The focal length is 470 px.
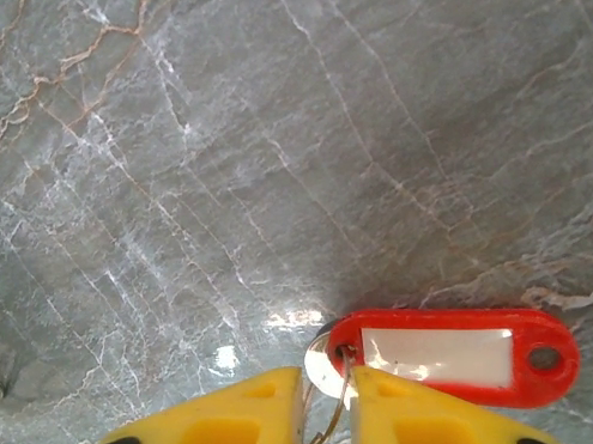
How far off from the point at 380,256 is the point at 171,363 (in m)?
0.067

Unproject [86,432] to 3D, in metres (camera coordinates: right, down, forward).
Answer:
(-0.066, 0.066, 0.152)

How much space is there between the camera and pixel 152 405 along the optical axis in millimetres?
137

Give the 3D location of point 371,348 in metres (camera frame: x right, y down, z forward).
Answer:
(0.016, 0.027, 0.099)

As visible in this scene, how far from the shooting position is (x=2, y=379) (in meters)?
0.161

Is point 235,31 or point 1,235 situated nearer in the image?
point 235,31

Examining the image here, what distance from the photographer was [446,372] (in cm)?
9.3

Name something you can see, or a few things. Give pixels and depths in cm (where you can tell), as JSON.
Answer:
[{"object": "worktop", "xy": [297, 108], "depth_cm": 9.3}, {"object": "small split ring", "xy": [336, 420]}, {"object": "red tag", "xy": [453, 357], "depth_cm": 9.2}]

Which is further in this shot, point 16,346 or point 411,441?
point 16,346

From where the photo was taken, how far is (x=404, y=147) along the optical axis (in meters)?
0.087

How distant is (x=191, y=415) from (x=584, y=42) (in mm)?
85

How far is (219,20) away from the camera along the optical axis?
3.70 inches

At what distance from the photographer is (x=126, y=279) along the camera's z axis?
0.412ft

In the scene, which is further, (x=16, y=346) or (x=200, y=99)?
(x=16, y=346)

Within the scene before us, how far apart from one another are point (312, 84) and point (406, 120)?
0.020 metres

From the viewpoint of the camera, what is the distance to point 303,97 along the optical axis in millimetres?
92

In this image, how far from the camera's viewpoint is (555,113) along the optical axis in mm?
75

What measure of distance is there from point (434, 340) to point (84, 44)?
101 mm
